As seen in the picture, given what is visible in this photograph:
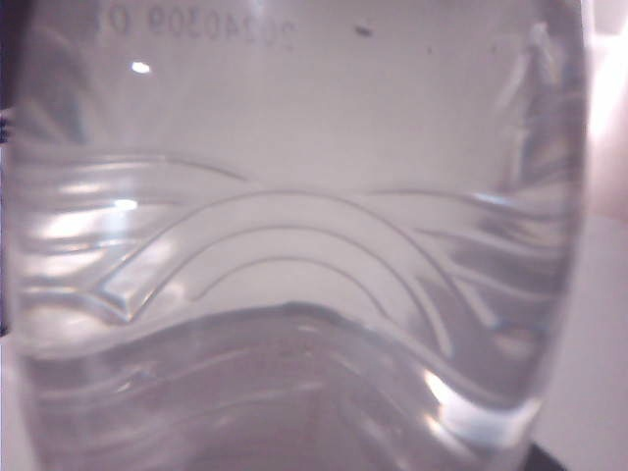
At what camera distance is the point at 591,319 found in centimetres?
28.0

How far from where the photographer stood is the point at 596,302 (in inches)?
11.49

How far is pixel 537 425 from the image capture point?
0.220m

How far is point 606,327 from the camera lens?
0.275 m

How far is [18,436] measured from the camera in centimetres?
20.6

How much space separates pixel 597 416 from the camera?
22.5cm

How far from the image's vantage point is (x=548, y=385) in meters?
0.239

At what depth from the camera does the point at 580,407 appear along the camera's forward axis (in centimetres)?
22.9
